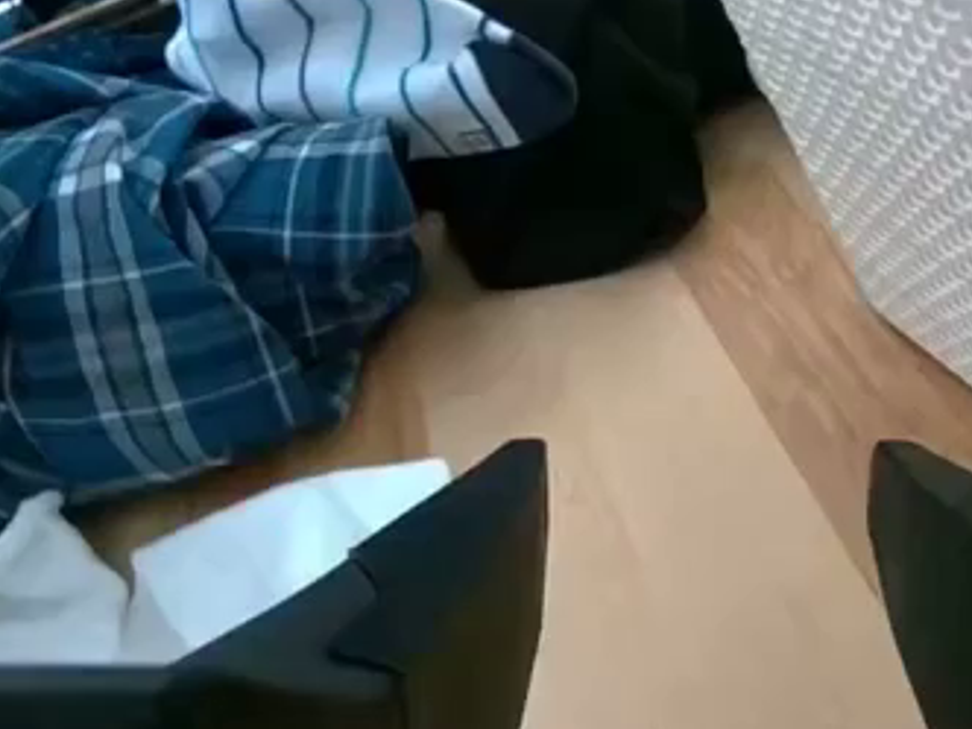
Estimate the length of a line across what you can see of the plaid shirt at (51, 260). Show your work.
Physical span ≈ 13.0 cm
Endpoints: (51, 65), (51, 487)
Span in pixels = 487 - 65 = 422 px
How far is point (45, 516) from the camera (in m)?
0.267
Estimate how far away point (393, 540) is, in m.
0.078
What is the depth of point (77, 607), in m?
0.258
